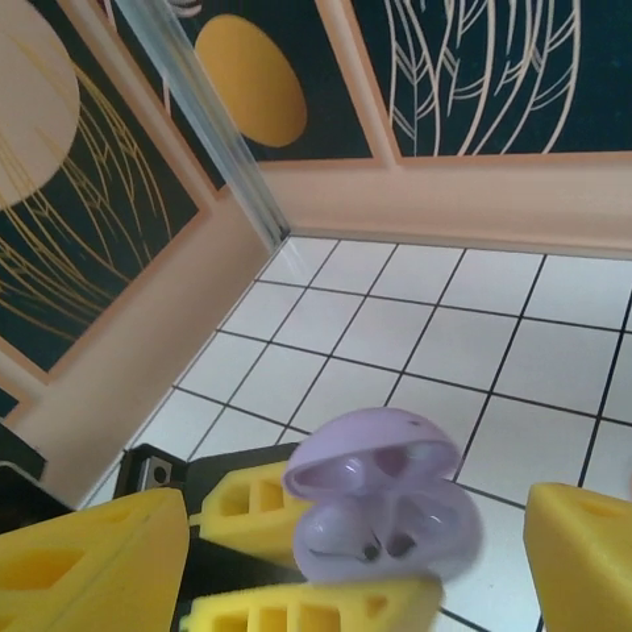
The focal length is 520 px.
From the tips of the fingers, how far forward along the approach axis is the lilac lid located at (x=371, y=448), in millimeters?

around 34 mm

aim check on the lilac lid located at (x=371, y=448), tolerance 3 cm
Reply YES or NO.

YES

